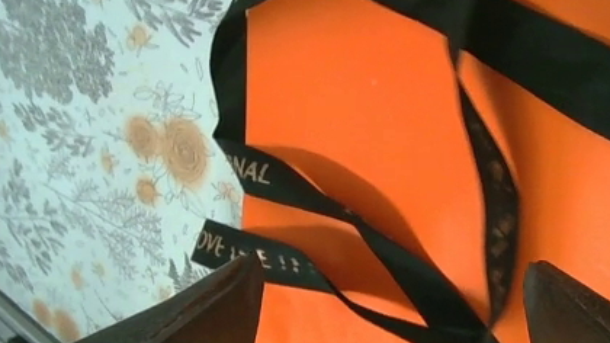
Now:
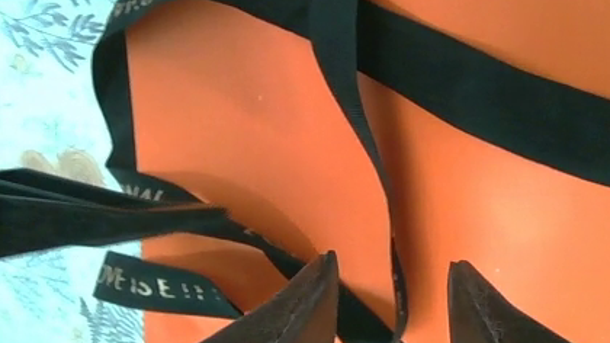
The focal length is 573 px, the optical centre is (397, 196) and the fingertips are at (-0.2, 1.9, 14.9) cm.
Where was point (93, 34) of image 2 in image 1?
[212, 11]
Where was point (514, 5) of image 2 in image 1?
out of view
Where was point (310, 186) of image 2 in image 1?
[413, 172]
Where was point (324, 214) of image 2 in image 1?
[425, 200]
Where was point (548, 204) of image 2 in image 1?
out of view
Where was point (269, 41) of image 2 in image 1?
[391, 28]
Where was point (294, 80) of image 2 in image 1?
[412, 68]
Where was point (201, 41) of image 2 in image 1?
[321, 24]
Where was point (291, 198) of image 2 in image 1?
[393, 181]
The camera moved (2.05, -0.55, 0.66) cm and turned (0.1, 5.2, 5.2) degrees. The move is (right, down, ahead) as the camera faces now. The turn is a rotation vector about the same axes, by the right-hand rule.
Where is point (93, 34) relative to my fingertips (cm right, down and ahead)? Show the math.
Match in image 1: (212, 11)
Lens distortion: small
Corrected for the turn = (212, 11) rotated by (-0.1, -5.2, -5.2) degrees = (136, 26)
Parallax in x = 136 - 93 = 43 px
Pixels from centre = 136 - 397 = -261 px
Depth = (focal length * move right - pixels from centre * move ahead) / parallax = (573 * 2.05 - (-261) * 0.66) / 43 = (1174.65 - (-172.26)) / 43 = 1346.91 / 43 = 31.3 cm
Right of the camera ~ -16.9 cm
Down from the camera ~ -9.0 cm
Offset = (right, down, depth) - fingertips = (-16.9, -9.0, 31.3) - (-0.2, 1.9, 14.9) = (-16.7, -10.9, 16.4) cm
Between the fingers? no
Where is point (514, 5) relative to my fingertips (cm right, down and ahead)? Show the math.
Match in image 1: out of view, so can't triangulate
Depth by eye ~ 16.0 cm
Right of the camera = (x - centre x) * depth / focal length = (514 - 397) * 16.0 / 573 = 3.3 cm
Down from the camera = (y - centre y) * depth / focal length = (5 - 196) * 16.0 / 573 = -5.3 cm
Offset = (right, down, depth) - fingertips = (3.3, -5.3, 16.0) - (-0.2, 1.9, 14.9) = (3.5, -7.2, 1.1) cm
Between the fingers? no
